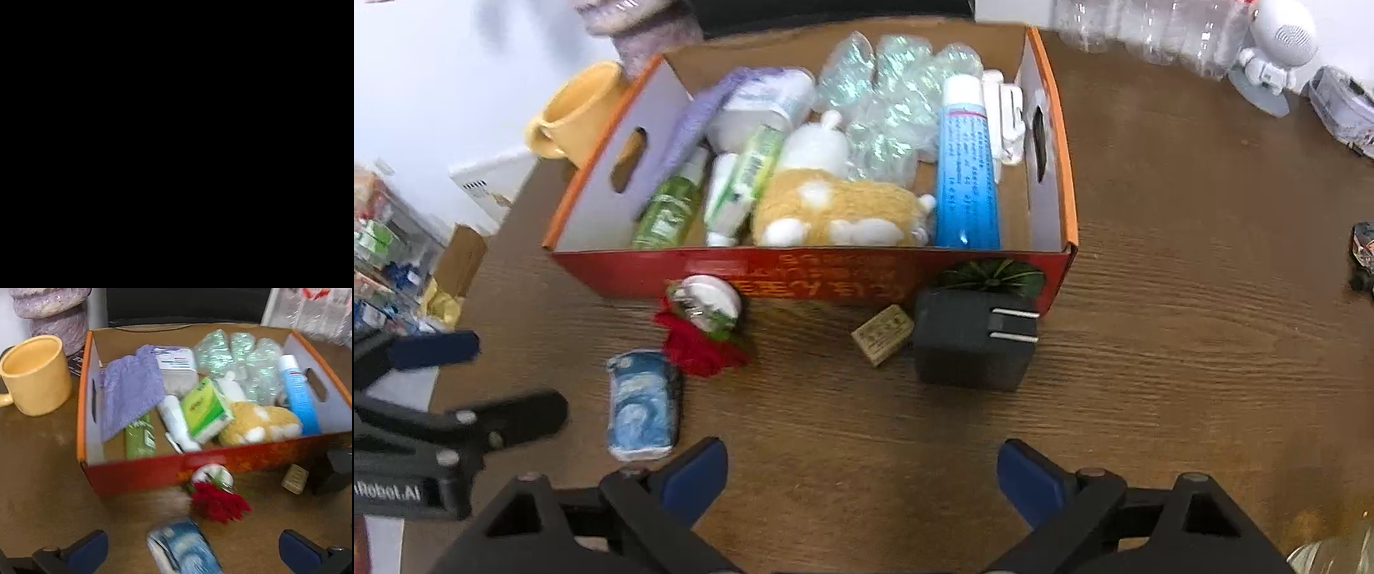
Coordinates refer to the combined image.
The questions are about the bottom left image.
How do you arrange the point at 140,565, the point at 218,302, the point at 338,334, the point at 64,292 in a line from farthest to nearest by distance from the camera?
the point at 338,334
the point at 218,302
the point at 64,292
the point at 140,565

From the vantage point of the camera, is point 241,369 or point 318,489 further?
point 241,369

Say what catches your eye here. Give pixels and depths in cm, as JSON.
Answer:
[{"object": "black charger", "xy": [338, 468], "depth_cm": 25.2}, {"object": "tan tag", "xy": [295, 478], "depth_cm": 29.0}, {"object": "blue packet", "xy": [185, 555], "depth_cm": 22.3}, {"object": "orange box", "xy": [143, 475], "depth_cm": 25.0}]

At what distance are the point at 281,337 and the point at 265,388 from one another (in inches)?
5.78

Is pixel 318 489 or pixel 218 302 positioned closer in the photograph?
pixel 318 489

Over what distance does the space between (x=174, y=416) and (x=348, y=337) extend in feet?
1.78

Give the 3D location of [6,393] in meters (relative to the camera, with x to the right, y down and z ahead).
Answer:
(-0.270, -0.068, 0.367)

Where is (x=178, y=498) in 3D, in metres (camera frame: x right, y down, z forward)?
(0.002, 0.072, 0.279)

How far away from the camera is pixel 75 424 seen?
0.34 metres

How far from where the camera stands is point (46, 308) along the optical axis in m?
0.33

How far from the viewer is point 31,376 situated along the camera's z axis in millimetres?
293

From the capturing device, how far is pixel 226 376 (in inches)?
13.39

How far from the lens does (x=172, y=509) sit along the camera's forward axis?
27.2 cm

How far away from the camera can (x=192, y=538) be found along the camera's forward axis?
23.5 cm

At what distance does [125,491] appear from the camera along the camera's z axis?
0.27 meters

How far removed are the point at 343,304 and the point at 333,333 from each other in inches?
4.04

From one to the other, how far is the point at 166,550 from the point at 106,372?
0.863 ft

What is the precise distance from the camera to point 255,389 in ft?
1.12
